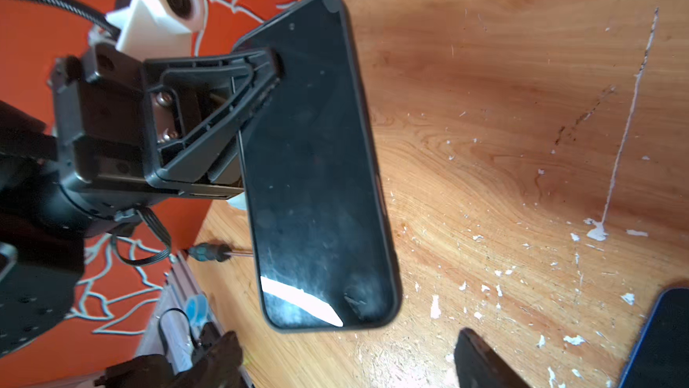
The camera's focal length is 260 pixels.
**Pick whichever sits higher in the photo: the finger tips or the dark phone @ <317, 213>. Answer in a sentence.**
The dark phone @ <317, 213> is higher in the photo.

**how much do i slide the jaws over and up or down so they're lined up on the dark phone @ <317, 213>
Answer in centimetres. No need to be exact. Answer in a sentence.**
Relative to where the gripper currently aims, the dark phone @ <317, 213> lies 2 cm to the left and 3 cm up.

